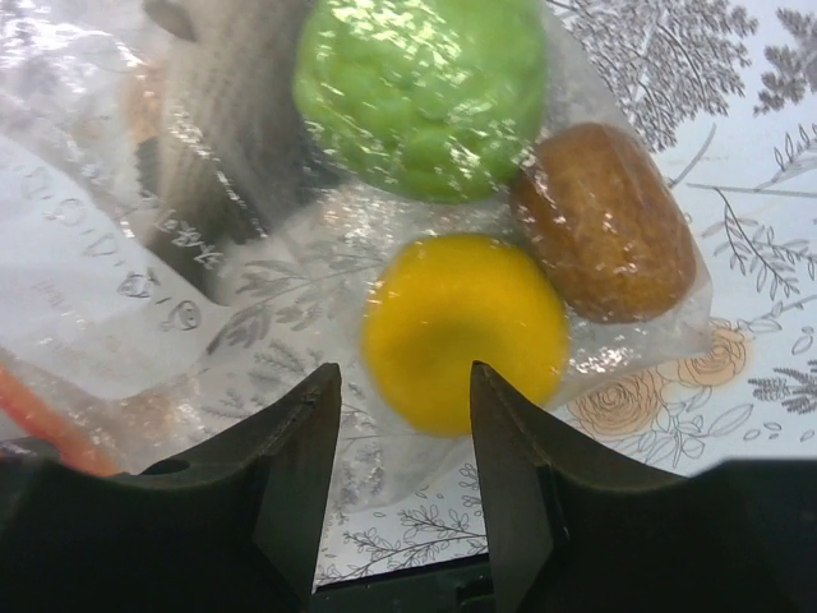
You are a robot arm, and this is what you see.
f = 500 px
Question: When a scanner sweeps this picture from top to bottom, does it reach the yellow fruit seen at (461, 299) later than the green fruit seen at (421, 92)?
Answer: yes

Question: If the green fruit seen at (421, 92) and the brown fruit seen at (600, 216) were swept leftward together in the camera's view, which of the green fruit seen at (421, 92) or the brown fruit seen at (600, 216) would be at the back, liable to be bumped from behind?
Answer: the brown fruit

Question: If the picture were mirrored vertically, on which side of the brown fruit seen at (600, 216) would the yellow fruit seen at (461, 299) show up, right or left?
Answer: left

